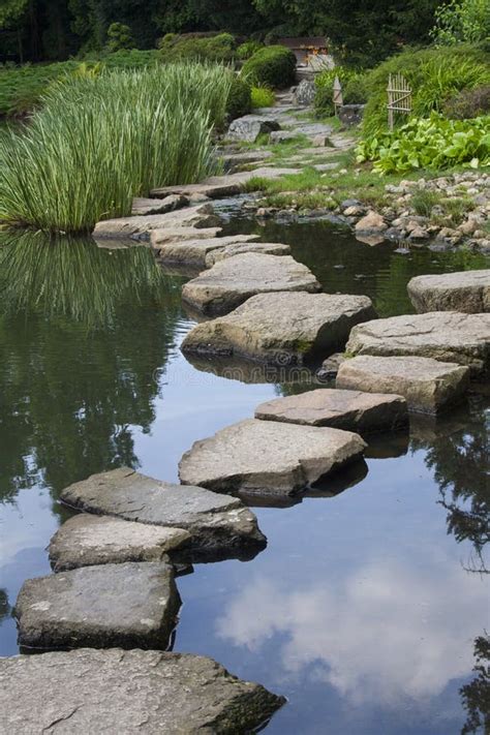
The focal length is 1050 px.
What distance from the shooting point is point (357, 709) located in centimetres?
234

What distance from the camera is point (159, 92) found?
11.9m

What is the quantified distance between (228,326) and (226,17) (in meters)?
25.4

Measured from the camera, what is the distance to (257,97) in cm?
1903

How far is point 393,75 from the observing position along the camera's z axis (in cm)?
1279

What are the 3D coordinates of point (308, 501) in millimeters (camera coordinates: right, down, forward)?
(210, 444, 3482)

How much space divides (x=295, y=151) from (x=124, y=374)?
9.12 m

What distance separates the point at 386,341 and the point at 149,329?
1.59 meters

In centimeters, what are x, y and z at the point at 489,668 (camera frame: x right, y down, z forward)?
(57, 71, 247)

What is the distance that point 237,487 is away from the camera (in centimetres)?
354

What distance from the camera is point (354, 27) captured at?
1728 cm

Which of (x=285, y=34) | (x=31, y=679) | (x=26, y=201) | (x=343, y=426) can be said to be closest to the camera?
(x=31, y=679)

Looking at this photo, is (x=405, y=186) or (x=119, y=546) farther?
(x=405, y=186)

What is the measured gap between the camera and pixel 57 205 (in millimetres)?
9164

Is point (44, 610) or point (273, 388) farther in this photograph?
point (273, 388)

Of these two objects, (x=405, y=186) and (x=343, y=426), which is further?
(x=405, y=186)

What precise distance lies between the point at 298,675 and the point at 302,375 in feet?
8.23

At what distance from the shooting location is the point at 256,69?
2106cm

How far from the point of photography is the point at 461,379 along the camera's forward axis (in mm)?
4391

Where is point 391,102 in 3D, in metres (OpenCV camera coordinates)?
(1.71, -3.10, 12.35)

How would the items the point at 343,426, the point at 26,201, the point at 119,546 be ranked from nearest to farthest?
1. the point at 119,546
2. the point at 343,426
3. the point at 26,201

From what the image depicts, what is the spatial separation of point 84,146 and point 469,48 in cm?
615

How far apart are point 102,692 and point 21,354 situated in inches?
133
